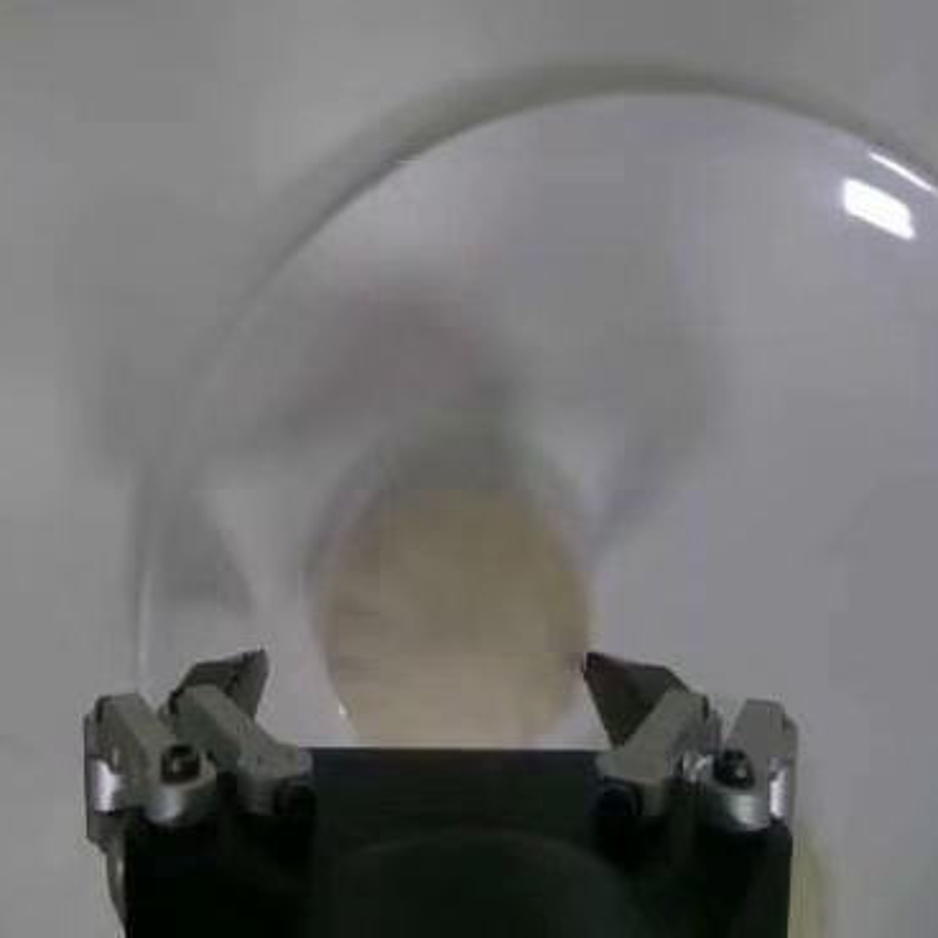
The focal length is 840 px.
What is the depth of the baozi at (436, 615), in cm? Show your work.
True size ≈ 8.5 cm
Edge pixels: (319, 615), (587, 615)
Apparent size = 587 - 319 = 268 px
Depth = focal length * true size / apparent size = 840 * 8.5 / 268 = 26.6 cm
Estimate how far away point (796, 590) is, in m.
0.277
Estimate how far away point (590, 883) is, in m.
0.125
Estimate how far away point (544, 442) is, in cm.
26.6
